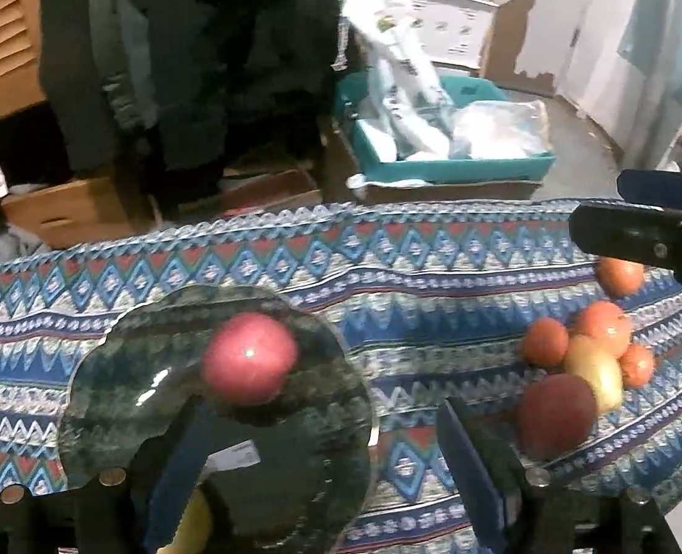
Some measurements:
- shallower of the point at (135, 331) and the point at (176, 262): the point at (135, 331)
- distance from camera to the point at (565, 477): 0.26 m
- lens-to-point at (585, 345) distance: 0.30 m
- closest between the point at (443, 473) and the point at (179, 550): the point at (179, 550)
- distance from camera to the point at (559, 107): 1.58 m
- range the point at (176, 262) to the point at (565, 477): 0.43 m
- the point at (179, 550)–the point at (585, 345) distance: 0.37 m
